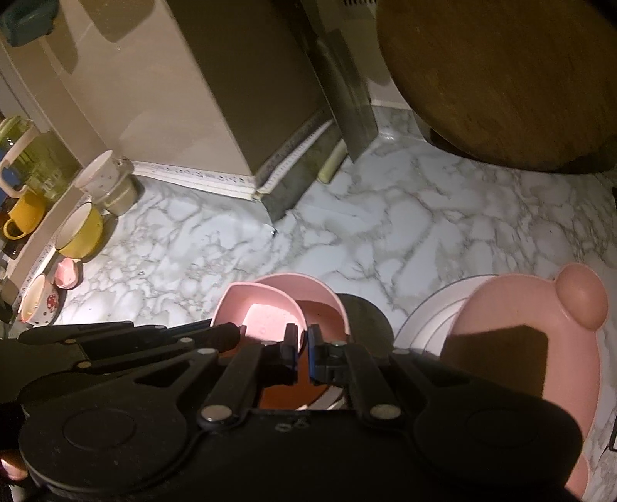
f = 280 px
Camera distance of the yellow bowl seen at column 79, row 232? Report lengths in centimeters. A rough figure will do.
43cm
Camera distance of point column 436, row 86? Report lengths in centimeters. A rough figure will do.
28cm
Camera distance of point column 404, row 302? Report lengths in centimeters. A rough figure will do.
28cm
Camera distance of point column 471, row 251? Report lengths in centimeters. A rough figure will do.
28cm
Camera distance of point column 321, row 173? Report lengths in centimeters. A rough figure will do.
40cm
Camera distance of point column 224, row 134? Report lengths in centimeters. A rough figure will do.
29cm
